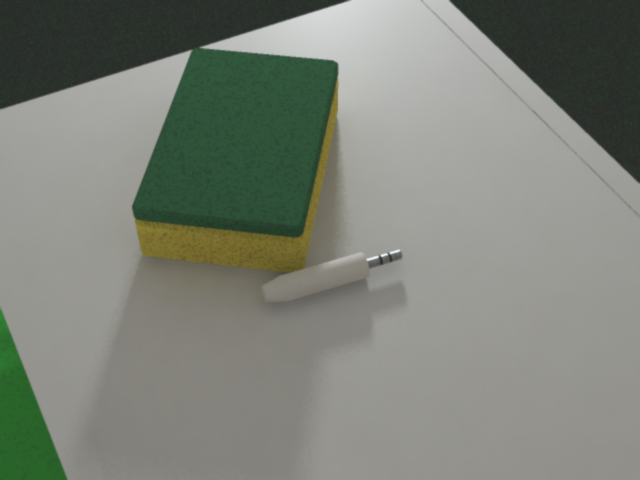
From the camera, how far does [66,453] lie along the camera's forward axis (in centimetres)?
30.5

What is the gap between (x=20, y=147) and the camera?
39.8 centimetres

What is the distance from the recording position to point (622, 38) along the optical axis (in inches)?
101.96

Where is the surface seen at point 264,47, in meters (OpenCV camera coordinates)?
(-0.025, -0.085, 0.440)

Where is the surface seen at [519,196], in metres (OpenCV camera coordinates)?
(0.076, -0.017, 0.378)

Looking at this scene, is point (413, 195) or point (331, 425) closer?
point (331, 425)

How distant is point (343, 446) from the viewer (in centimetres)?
30.7

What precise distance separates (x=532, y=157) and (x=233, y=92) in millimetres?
120

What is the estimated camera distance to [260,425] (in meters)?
0.312

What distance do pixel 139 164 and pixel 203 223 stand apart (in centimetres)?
6.6

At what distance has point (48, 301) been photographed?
0.345 meters

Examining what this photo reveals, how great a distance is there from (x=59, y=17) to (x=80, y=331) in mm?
2482

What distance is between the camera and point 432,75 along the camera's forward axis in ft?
1.400

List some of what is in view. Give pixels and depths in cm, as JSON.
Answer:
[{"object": "plug", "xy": [324, 276], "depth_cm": 34.2}]

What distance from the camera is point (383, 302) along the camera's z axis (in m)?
0.345

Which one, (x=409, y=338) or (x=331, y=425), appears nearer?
(x=331, y=425)

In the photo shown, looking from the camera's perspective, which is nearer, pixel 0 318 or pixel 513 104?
pixel 513 104

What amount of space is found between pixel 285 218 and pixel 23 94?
225.8 cm
